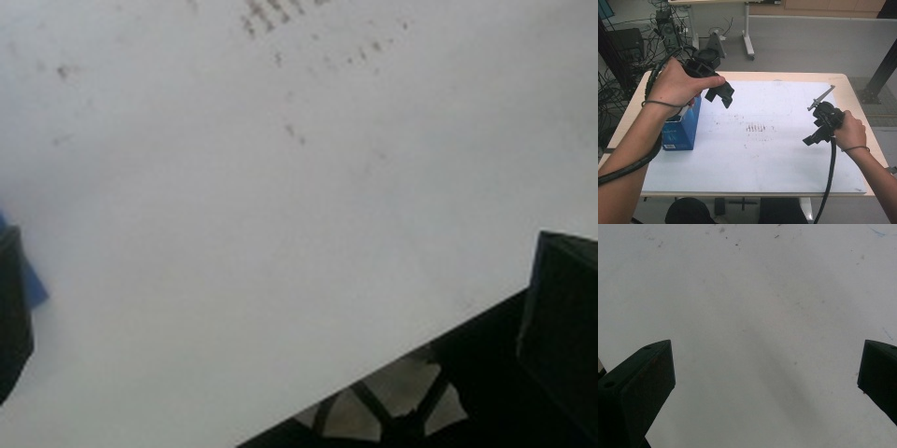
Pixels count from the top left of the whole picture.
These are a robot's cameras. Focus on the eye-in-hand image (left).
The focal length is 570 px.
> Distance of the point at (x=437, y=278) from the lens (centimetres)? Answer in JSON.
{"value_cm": 38.4}
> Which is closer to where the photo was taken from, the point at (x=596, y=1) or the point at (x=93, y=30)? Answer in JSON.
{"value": "point at (x=93, y=30)"}
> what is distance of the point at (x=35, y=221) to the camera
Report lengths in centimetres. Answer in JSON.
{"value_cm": 32.8}
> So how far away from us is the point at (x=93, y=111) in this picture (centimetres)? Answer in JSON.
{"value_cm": 33.2}
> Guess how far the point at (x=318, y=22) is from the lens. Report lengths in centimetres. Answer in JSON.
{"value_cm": 35.8}
